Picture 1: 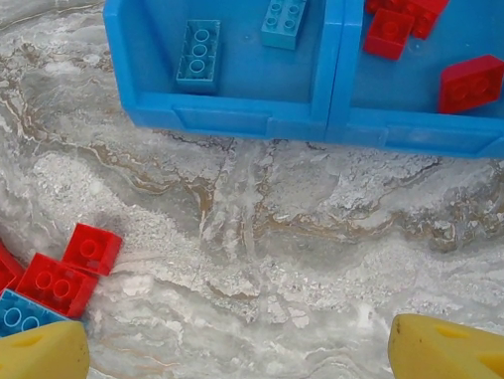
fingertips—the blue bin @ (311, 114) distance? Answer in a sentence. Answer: Right now, the blue bin @ (311, 114) is 20.1 centimeters from the gripper tips.
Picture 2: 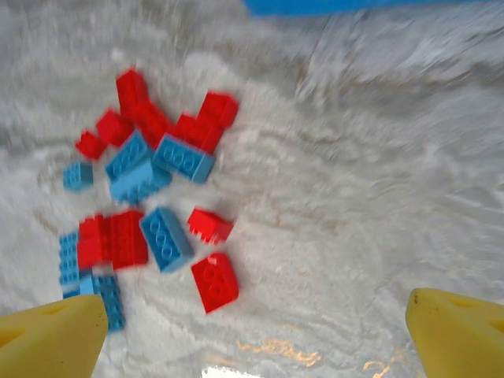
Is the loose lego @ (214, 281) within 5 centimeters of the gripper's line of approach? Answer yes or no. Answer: No.
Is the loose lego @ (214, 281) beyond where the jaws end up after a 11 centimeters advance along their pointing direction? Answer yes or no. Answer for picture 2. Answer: Yes.
